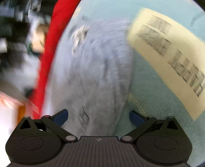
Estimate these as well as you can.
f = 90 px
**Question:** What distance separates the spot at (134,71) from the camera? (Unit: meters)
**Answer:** 0.142

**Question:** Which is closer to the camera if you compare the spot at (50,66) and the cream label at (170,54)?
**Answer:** cream label at (170,54)

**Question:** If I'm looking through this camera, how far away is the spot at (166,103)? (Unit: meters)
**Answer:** 0.100

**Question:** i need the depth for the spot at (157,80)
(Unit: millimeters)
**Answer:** 113

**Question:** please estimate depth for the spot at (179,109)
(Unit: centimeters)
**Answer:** 8.5

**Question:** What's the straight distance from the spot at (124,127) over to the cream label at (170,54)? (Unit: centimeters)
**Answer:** 13.6

